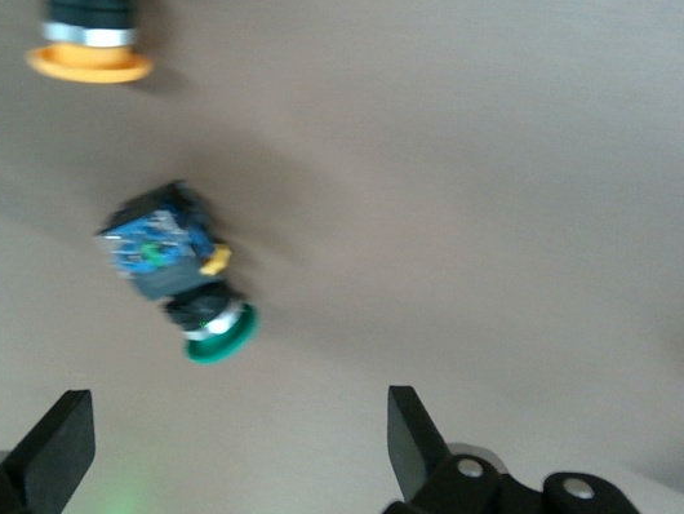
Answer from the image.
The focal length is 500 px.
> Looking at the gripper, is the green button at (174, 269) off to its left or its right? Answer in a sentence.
For the green button at (174, 269), it's left.
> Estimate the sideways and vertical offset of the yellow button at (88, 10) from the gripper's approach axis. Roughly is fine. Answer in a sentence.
The gripper should go 5 centimetres left and 13 centimetres up.
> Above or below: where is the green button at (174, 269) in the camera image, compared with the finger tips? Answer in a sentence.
The green button at (174, 269) appears above the finger tips in the camera image.
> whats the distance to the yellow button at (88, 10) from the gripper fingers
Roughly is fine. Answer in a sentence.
I estimate 14 centimetres.
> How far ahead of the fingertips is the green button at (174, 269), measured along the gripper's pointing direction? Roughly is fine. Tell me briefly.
5 centimetres along the approach axis.
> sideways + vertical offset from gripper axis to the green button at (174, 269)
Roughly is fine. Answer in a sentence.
The alignment correction needed for the green button at (174, 269) in the gripper's own frame is 3 centimetres left and 3 centimetres up.
